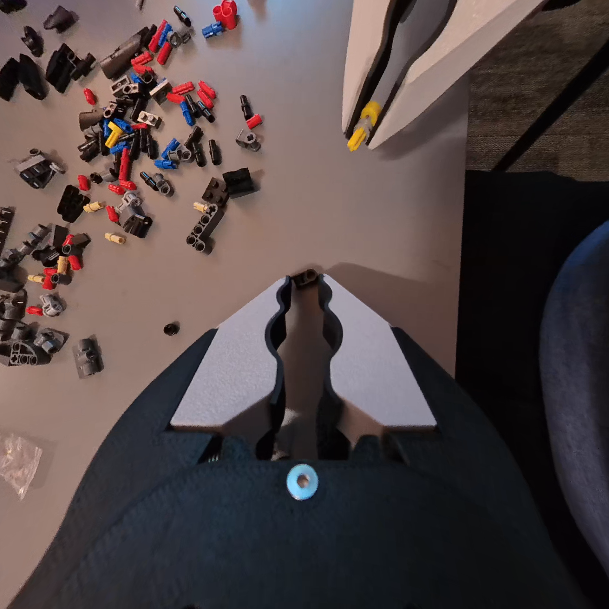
<question>Tell me how far into the scene the point at (213, 64) sits, measured from the camera. (in cm)</question>
<answer>18.4</answer>
<question>What's the distance to the point at (545, 324) from the camera position, in cm?</question>
<answer>18.1</answer>
<question>From the camera, how far is the point at (114, 189), in cm?</question>
<answer>18.1</answer>
<question>Distance from camera to the point at (388, 401): does it exceed 10 cm? (yes/no)</question>
<answer>no</answer>
<question>Work out how far the point at (8, 350) is from the camera's viewpoint. (in cm)</question>
<answer>18.4</answer>
<question>Checking: how far is the point at (8, 350) from the point at (387, 443), in cm?</question>
<answer>26.3</answer>
